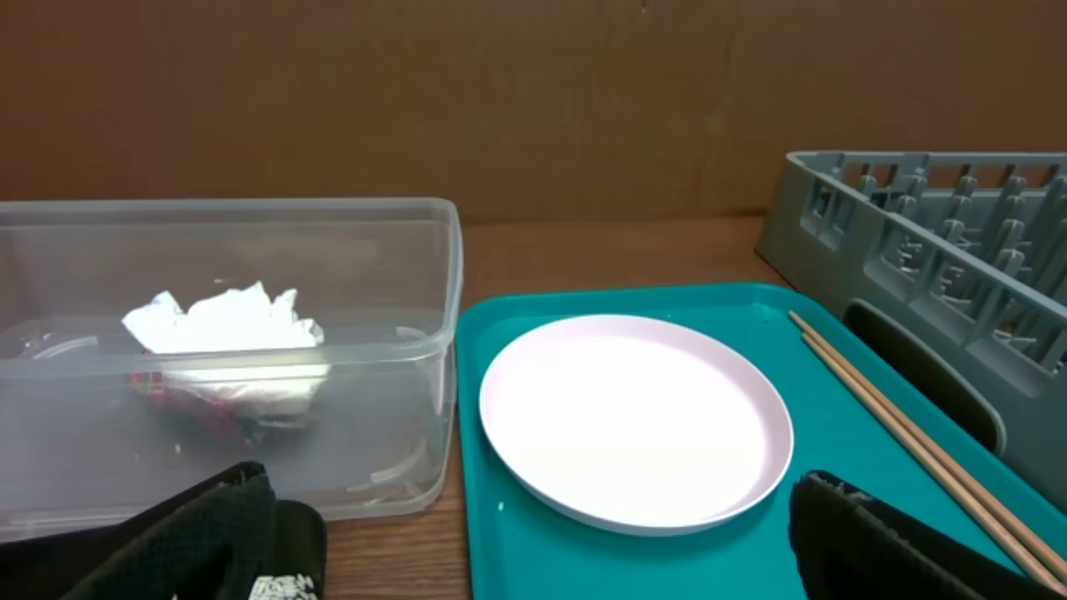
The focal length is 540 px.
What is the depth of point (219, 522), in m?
0.079
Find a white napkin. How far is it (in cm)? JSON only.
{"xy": [230, 322], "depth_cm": 32.6}
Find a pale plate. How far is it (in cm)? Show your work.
Pixel: (639, 425)
Edge pixels: (480, 394), (790, 456)
Apparent size = sqrt((790 - 480)**2 + (456 - 394)**2) = 316 px
Physical size ~ 18.2 cm
Depth = focal length * physical size / apparent size = 540 * 18.2 / 316 = 31.1 cm
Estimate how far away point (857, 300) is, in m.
0.435
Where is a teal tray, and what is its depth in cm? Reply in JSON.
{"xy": [542, 557], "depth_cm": 26.3}
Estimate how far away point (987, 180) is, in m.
0.595
